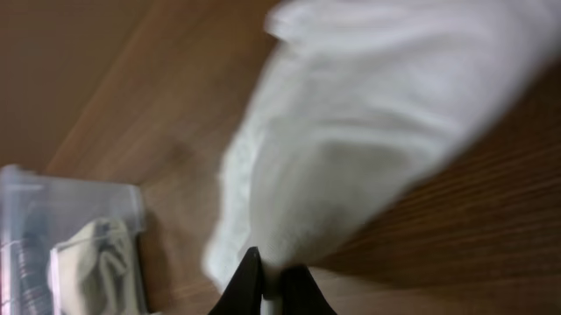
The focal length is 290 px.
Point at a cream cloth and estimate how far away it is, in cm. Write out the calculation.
Location: (92, 284)
Opposite edges: (50, 273), (133, 264)
Size in the image = sqrt((133 - 50)^2 + (273 - 264)^2) = 83 px
True size ≈ 8.7 cm
Depth = focal length * true size / size in the image = 290 * 8.7 / 83 = 30.4 cm
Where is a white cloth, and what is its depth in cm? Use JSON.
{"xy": [396, 73], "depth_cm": 17.9}
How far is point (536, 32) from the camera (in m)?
0.141
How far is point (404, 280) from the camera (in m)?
0.173
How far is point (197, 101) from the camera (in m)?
0.320
